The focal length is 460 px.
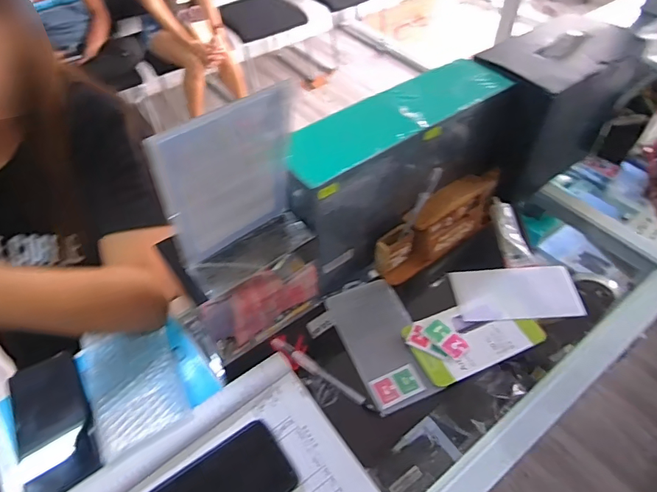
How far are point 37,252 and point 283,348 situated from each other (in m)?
0.370

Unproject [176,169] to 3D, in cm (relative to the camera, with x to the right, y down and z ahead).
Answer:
(-12.2, -6.2, 36.7)

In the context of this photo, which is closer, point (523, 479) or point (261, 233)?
point (261, 233)

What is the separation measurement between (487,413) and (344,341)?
299 mm

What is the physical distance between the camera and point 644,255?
2.088 ft

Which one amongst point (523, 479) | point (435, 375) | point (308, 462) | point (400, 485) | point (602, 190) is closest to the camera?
point (308, 462)

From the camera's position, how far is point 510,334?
560mm

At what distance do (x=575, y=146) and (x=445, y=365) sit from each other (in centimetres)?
39.7

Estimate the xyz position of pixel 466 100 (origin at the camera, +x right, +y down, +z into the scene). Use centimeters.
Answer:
(17.3, -18.2, 57.0)

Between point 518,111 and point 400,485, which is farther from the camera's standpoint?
point 400,485

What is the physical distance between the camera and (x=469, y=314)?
582mm

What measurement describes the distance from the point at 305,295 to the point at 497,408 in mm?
380

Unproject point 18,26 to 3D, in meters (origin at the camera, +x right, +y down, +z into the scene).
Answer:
(-0.333, -0.236, 0.489)

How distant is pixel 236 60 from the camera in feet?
7.883

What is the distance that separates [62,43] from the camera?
81.97 inches

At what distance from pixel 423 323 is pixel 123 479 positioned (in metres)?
0.363

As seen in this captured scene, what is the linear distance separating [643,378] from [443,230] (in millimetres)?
1272

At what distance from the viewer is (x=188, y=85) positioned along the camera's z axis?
2.305 meters

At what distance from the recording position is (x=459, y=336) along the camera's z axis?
55.3cm

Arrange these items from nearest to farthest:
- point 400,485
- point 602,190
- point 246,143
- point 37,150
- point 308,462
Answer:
point 246,143, point 308,462, point 37,150, point 400,485, point 602,190

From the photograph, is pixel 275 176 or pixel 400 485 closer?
pixel 275 176

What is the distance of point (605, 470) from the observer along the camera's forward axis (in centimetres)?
131.8

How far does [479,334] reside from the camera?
1.836 feet
